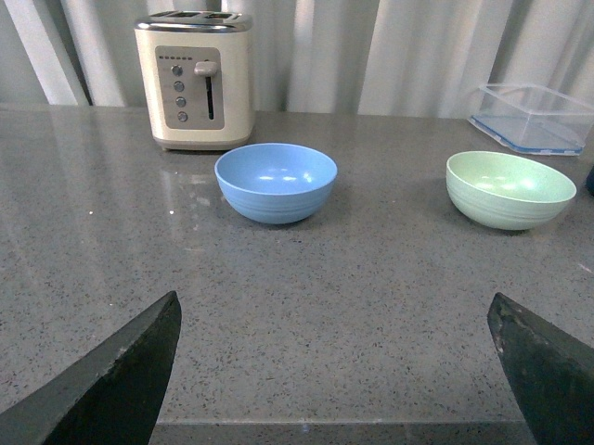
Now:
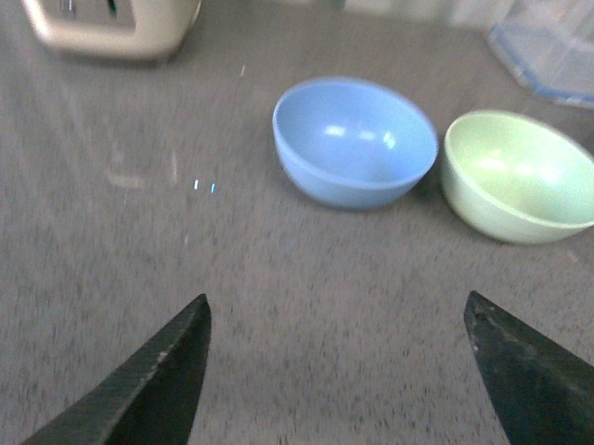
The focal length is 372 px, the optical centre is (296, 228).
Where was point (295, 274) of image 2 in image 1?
[360, 256]
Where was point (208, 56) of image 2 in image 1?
hidden
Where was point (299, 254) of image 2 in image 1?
[360, 246]
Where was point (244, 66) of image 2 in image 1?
hidden
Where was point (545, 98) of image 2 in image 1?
[524, 153]
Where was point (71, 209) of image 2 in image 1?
[196, 229]
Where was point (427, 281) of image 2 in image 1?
[458, 257]
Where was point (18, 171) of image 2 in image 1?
[156, 211]
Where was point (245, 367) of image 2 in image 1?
[338, 305]
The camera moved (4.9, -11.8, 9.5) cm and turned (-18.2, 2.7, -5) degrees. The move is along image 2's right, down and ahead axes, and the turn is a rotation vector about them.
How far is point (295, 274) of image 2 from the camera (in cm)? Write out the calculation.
In image 1: (360, 256)
Lens distortion: small
Corrected for the turn = (360, 256) rotated by (18.2, -2.7, 5) degrees = (346, 141)
Parallax in y = 141 − 274 = -133 px
Pixels from centre = 141 − 228 = -87 px
Depth = (focal length × move down − pixels from centre × move ahead) ÷ parallax = (372 × (-11.8) − (-87) × 9.5) ÷ (-133) = (-4389.6 − (-826.5)) ÷ (-133) = -3563.1 ÷ (-133) = 26.8 cm
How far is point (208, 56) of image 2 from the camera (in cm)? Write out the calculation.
In image 1: hidden, so can't triangulate
Depth by eye ≈ 44.4 cm
